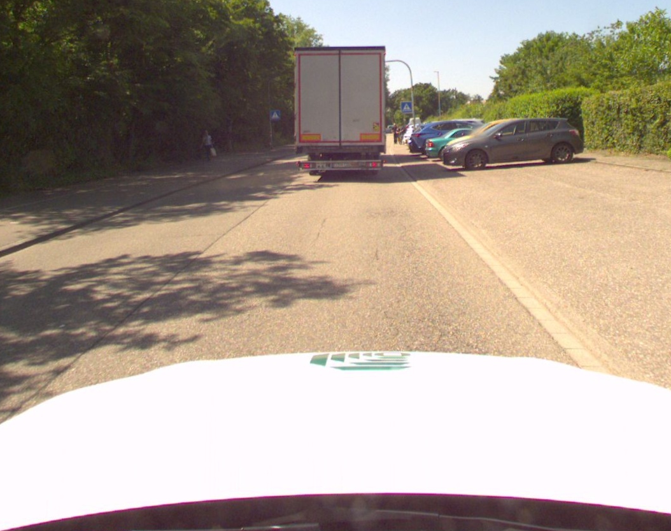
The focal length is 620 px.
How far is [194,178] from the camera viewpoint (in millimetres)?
23072

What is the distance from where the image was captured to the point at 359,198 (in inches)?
539

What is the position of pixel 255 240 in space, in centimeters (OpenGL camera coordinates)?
(-115, 40, -913)

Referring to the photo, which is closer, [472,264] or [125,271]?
[472,264]

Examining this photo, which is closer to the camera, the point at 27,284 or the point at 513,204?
the point at 27,284

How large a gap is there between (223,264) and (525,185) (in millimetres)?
8951

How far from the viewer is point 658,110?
55.4 ft

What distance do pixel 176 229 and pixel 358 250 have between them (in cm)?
418

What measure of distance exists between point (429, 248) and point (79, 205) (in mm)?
10141

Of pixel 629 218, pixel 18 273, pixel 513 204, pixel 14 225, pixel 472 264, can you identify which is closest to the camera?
pixel 472 264

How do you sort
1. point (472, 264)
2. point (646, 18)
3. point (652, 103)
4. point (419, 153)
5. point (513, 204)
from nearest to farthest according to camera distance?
point (472, 264) → point (513, 204) → point (652, 103) → point (646, 18) → point (419, 153)

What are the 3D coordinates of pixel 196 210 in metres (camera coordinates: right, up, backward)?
(-2.93, 1.17, -13.24)

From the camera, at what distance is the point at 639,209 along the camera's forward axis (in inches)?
375

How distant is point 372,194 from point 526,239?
676 centimetres

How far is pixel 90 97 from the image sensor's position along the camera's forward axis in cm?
2336

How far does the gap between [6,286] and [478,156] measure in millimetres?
14274

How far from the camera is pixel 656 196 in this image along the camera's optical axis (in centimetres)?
1066

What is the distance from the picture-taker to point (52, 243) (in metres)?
10.4

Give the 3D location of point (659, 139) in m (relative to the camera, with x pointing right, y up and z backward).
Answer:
(9.37, 3.54, -17.27)

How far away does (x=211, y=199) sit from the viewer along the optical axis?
15280mm

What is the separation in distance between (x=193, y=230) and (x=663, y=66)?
16.4m

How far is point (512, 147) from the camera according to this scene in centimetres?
1841

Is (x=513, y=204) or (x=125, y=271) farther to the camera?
(x=513, y=204)
